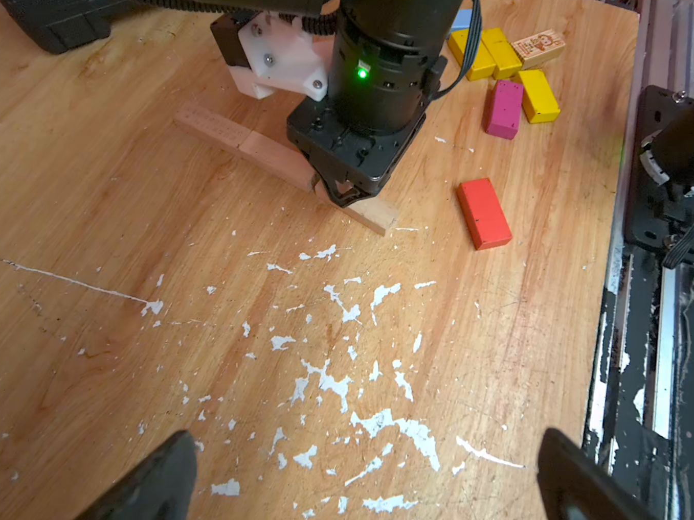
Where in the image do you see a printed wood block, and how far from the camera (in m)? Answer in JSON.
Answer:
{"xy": [536, 47], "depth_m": 0.377}

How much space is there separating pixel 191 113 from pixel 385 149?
23.5cm

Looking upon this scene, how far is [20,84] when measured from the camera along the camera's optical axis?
14.69 inches

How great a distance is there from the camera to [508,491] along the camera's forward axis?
242mm

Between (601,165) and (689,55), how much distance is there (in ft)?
0.769

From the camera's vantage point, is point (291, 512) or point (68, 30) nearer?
point (291, 512)

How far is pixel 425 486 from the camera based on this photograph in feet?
0.800

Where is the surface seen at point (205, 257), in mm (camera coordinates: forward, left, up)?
(305, 121, 2)

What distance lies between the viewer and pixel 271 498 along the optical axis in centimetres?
24.3

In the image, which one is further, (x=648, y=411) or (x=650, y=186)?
(x=650, y=186)

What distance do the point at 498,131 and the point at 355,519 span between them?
345mm

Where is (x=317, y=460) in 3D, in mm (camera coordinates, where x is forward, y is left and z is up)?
(251, 20, -134)

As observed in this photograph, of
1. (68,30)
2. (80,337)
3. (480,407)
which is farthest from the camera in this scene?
(68,30)

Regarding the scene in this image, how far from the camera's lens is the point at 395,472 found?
0.811 ft

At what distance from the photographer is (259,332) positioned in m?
0.283

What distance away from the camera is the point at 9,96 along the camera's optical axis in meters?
0.368

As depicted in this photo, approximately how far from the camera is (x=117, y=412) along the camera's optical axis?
26.3 centimetres

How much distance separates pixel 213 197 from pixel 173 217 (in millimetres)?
38
